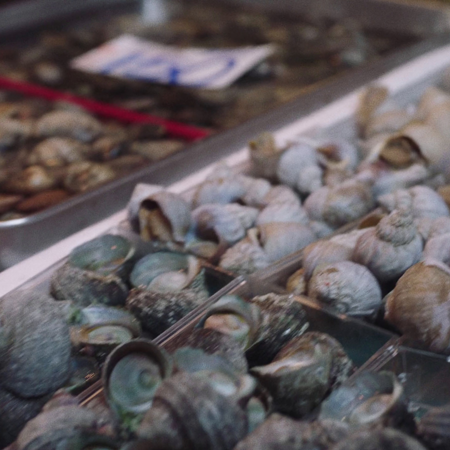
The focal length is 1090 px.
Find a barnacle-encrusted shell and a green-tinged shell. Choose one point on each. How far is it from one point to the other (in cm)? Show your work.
Barnacle-encrusted shell: pixel (304, 372), depth ≈ 71.8 cm
Green-tinged shell: pixel (36, 346), depth ≈ 74.3 cm
Gap in the image plane ≈ 18.1 cm
Depth gap = 74.3 − 71.8 = 2.5 cm
Distance = √(gap in the image plane² + depth gap²) = √(18.1² + 2.5²) = 18.3 cm
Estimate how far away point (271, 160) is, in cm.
102.9
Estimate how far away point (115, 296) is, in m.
0.839
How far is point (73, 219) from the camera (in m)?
1.005
